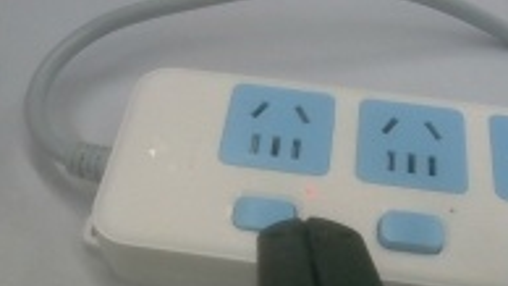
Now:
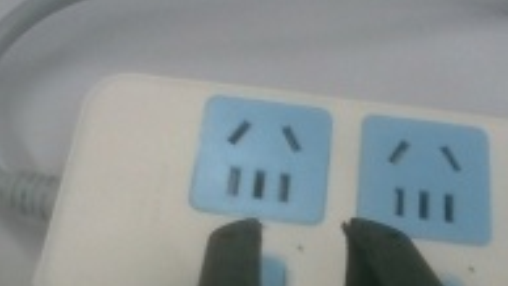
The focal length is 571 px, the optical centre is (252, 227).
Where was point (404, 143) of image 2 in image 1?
[394, 119]
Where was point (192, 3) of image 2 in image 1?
[220, 34]
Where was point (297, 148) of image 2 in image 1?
[306, 121]
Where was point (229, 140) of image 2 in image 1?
[251, 115]
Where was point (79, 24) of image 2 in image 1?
[128, 48]
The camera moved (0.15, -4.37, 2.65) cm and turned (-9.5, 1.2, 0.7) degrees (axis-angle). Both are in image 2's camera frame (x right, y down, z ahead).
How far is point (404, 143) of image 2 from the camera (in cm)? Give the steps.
Match in image 1: (394, 119)
Lens distortion: small
With the camera's turn undone = (394, 119) rotated by (9.5, -1.2, -0.7) degrees = (386, 16)
Parallax in y = 16 - 143 = -127 px
Pixels from centre = 16 - 227 = -211 px
Depth = (focal length * move down - pixels from centre * move ahead) / parallax = (571 * (-4.37) - (-211) * 2.65) / (-127) = (-2495.27 - (-559.15)) / (-127) = -1936.12 / (-127) = 15.2 cm
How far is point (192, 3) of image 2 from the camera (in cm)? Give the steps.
Match in image 1: (220, 34)
Lens distortion: small
With the camera's turn undone = (220, 34) rotated by (9.5, -1.2, -0.7) degrees = (202, -79)
Parallax in y = -79 - 3 = -82 px
Pixels from centre = -79 - 227 = -306 px
Depth = (focal length * move down - pixels from centre * move ahead) / parallax = (571 * (-4.37) - (-306) * 2.65) / (-82) = (-2495.27 - (-810.9)) / (-82) = -1684.37 / (-82) = 20.5 cm
